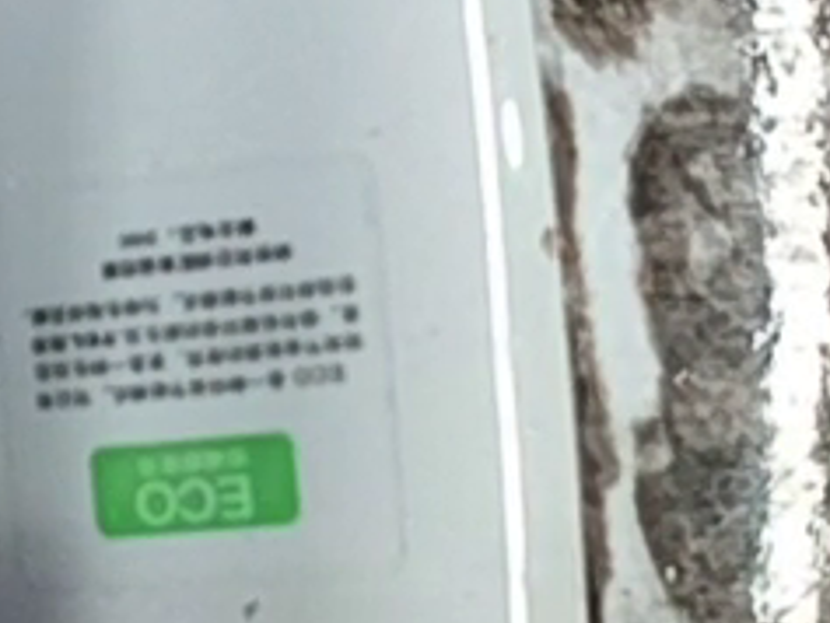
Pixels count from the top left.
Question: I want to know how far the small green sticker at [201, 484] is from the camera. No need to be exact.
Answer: It's 8 cm away.

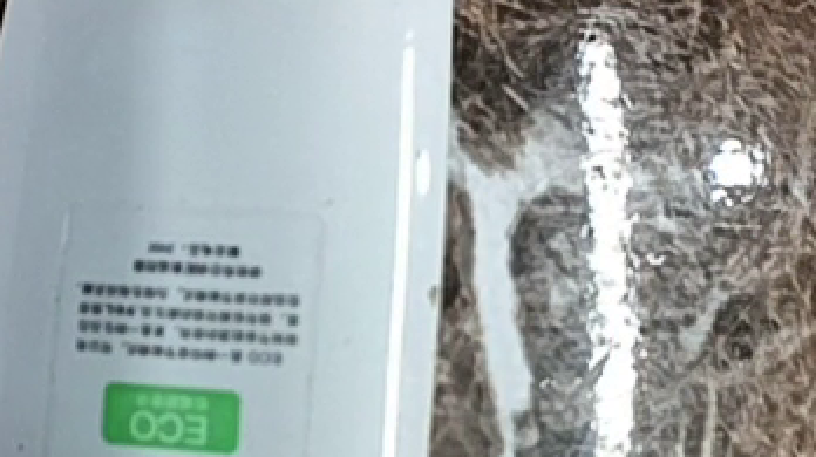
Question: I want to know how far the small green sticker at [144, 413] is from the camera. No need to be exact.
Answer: It's 8 cm away.

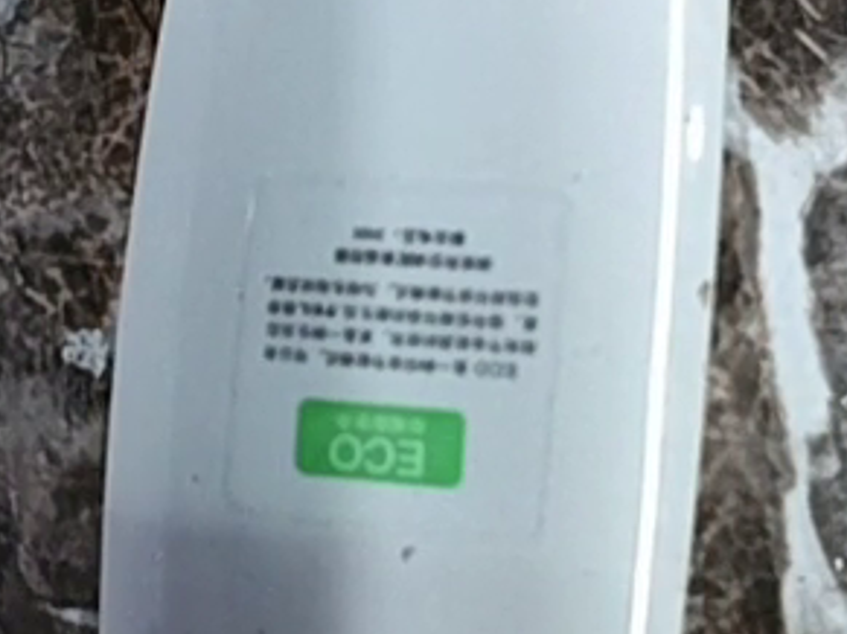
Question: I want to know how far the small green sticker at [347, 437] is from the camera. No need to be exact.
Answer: It's 8 cm away.

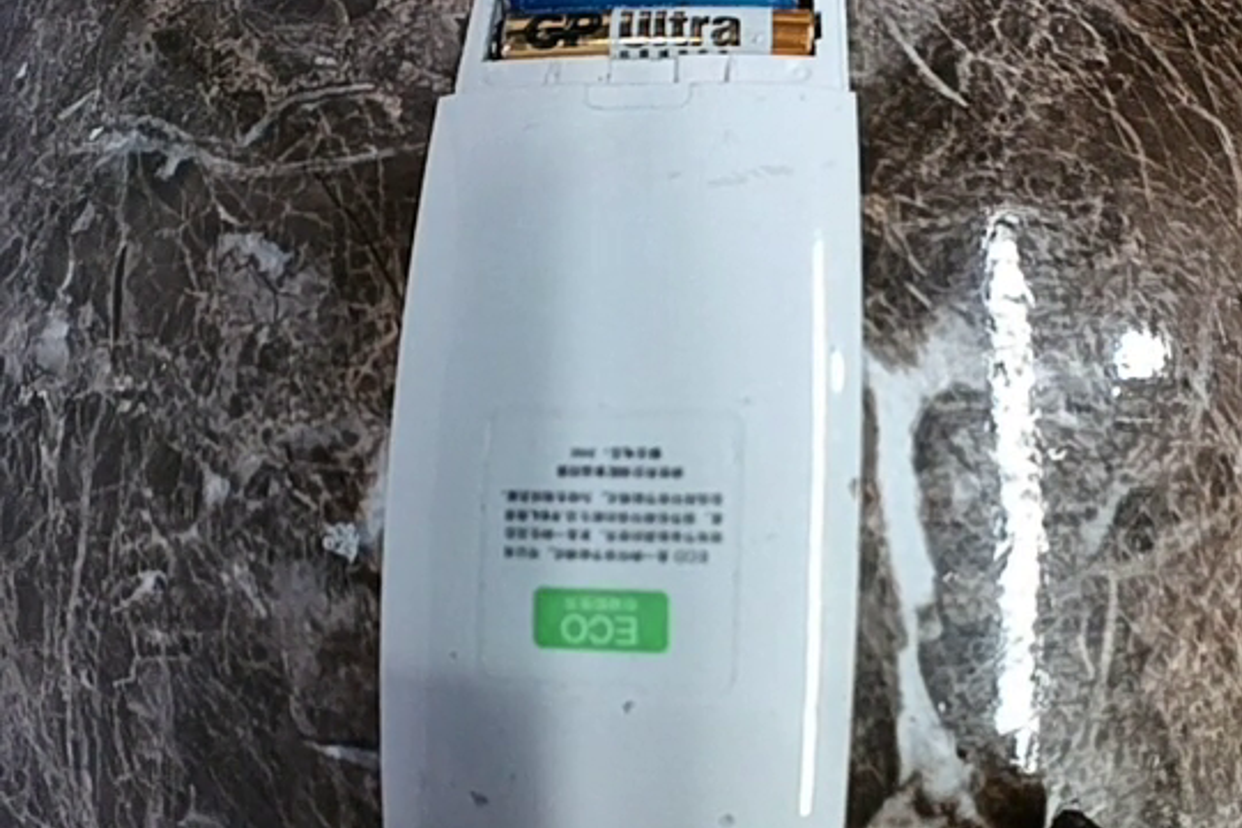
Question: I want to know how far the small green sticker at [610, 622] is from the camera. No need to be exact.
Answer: It's 8 cm away.

